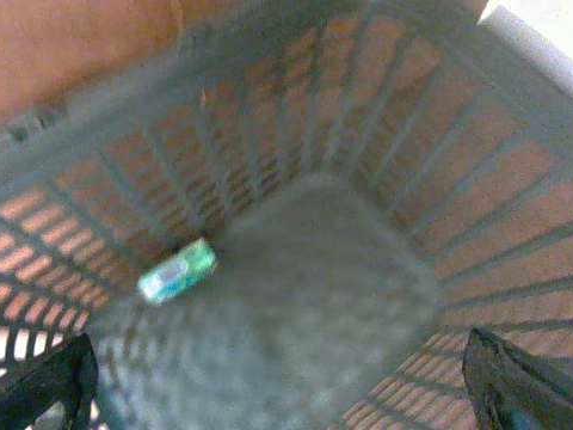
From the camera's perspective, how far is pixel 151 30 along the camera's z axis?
279mm

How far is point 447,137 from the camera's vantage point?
30.5 centimetres

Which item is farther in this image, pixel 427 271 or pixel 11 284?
pixel 427 271

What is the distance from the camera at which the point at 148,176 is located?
11.44 inches

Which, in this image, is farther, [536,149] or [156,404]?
[156,404]

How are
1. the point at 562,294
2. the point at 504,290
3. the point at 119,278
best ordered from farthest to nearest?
the point at 119,278
the point at 504,290
the point at 562,294

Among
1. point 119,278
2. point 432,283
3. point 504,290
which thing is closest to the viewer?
point 504,290

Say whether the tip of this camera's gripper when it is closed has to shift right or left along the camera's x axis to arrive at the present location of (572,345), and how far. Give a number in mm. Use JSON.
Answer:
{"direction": "right", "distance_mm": 164}

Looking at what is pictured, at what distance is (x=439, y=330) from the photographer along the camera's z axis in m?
0.392

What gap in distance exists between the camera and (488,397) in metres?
0.084

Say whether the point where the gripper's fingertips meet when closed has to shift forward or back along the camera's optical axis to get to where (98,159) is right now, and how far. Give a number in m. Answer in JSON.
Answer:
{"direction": "forward", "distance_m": 0.153}

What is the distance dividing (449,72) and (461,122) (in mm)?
38

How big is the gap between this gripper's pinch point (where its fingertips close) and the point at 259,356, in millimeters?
326

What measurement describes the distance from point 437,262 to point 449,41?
0.225 m

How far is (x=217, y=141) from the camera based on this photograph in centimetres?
31.3

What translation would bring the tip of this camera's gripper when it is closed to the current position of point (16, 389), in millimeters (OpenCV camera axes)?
(-45, -3, -29)

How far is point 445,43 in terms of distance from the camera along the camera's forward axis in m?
0.266

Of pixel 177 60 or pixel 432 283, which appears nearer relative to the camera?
pixel 177 60

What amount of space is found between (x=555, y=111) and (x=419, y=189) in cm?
14.4

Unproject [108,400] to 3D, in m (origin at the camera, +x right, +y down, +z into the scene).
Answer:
(-0.178, 0.185, 0.382)

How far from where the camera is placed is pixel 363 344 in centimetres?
40.4

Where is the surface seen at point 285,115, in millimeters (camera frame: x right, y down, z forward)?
(-1, -88, 343)

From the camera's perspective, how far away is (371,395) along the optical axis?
0.381 metres

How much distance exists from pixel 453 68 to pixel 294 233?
0.239 metres

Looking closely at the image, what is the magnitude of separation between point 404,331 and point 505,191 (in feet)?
0.625

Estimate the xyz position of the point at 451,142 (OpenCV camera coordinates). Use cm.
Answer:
(13.0, -5.7, 30.4)

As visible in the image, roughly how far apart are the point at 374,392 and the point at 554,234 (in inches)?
8.72
